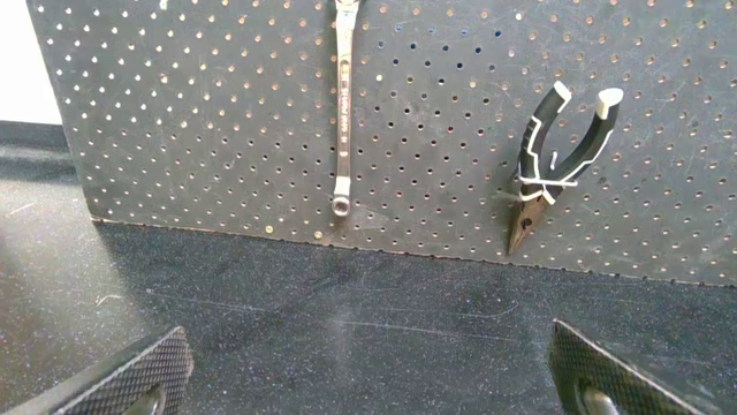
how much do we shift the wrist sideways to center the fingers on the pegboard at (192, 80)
Roughly 16.9 centimeters left.

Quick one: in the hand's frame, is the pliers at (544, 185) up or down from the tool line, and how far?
Go 4.4 centimeters down.

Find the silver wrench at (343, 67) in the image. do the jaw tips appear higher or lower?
The jaw tips are lower in the image.

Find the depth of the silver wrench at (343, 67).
Around 30.3 centimeters.

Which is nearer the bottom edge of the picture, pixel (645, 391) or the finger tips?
Pixel (645, 391) is closer to the bottom edge than the finger tips.

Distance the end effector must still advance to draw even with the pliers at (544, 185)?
Roughly 21.8 centimeters.

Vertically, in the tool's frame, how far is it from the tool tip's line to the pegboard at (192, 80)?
Looks like 2.8 centimeters up.

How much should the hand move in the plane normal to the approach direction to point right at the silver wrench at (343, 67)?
You'd go 3.0 centimeters left and 4.1 centimeters up.

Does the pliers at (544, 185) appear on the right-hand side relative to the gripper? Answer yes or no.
Yes.

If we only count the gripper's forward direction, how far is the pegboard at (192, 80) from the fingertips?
That'd be 27.0 centimeters.

